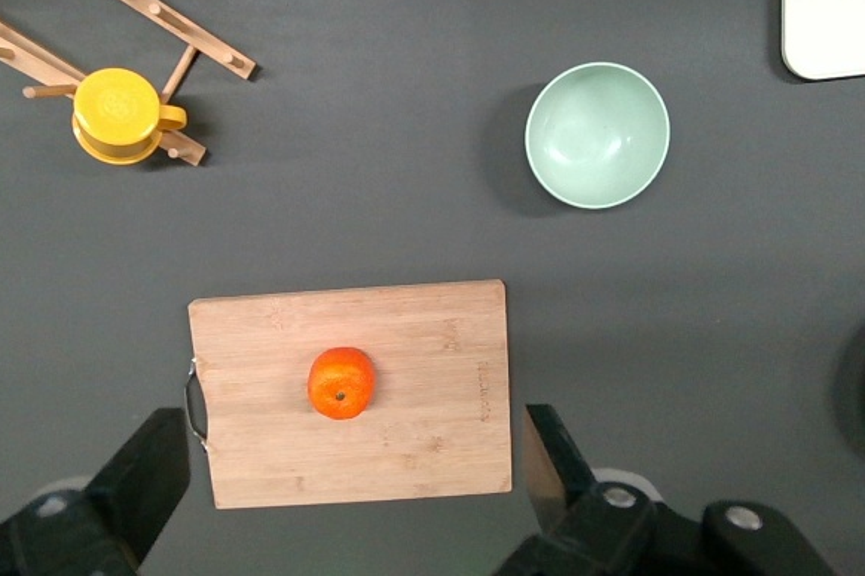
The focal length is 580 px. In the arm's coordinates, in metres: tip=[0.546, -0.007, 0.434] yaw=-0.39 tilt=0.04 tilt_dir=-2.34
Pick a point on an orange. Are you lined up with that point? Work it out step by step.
Orange: pixel (341, 382)
Going straight down, the gripper lands at: (390, 233)
Gap right in the picture: about -0.049 m
Gap up in the picture: about -0.135 m
Picture right, in the arm's axes = (cos(yaw), sin(yaw)) = (cos(-0.39), sin(-0.39)) = (0.925, -0.380)
Picture up, in the arm's axes = (-sin(yaw), cos(yaw)) = (0.380, 0.925)
Move = gap right * picture right + gap up * picture up = -0.049 * (0.925, -0.380) + (-0.135) * (0.380, 0.925) = (-0.097, -0.106) m
Target = tip + move = (0.546, -0.007) + (-0.097, -0.106) = (0.449, -0.113) m
Length of the move = sqrt((-0.097)^2 + (-0.106)^2) = 0.144 m
Lined up (within 0.02 m)? 0.144 >= 0.02, so no
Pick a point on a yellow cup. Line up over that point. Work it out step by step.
Yellow cup: pixel (119, 115)
Going straight down, the gripper lands at: (390, 233)
Gap right in the picture: about -0.220 m
Gap up in the picture: about 0.120 m
Picture right, in the arm's axes = (cos(yaw), sin(yaw)) = (cos(-0.39), sin(-0.39)) = (0.925, -0.380)
Picture up, in the arm's axes = (-sin(yaw), cos(yaw)) = (0.380, 0.925)
Move = gap right * picture right + gap up * picture up = -0.220 * (0.925, -0.380) + 0.120 * (0.380, 0.925) = (-0.158, 0.195) m
Target = tip + move = (0.546, -0.007) + (-0.158, 0.195) = (0.388, 0.188) m
Length of the move = sqrt((-0.158)^2 + 0.195^2) = 0.251 m
Lined up before the move (within 0.02 m)? 0.251 >= 0.02, so no
